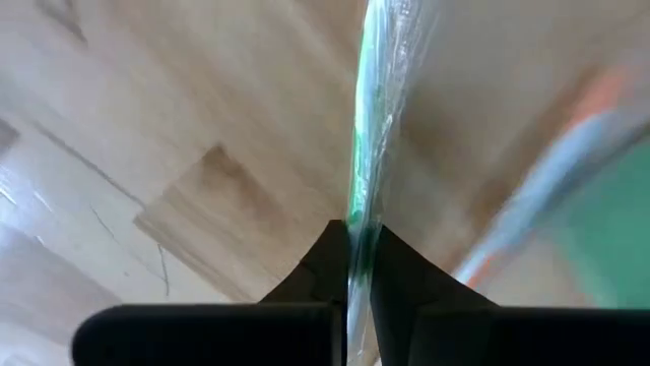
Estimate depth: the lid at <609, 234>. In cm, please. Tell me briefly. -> Seen from the camera, the lid at <609, 234> lies at a depth of 10.9 centimetres.
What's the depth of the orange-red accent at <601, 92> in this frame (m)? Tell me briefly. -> The orange-red accent at <601, 92> appears at a camera distance of 0.094 metres.
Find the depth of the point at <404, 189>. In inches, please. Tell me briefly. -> In this image, the depth of the point at <404, 189> is roughly 4.1 inches.
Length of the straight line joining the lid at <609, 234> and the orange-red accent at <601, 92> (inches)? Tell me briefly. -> The lid at <609, 234> and the orange-red accent at <601, 92> are 1.9 inches apart.
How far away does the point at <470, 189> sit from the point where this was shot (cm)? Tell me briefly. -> Looking through the camera, the point at <470, 189> is about 10.4 centimetres away.
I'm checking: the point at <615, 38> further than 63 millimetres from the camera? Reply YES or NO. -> YES
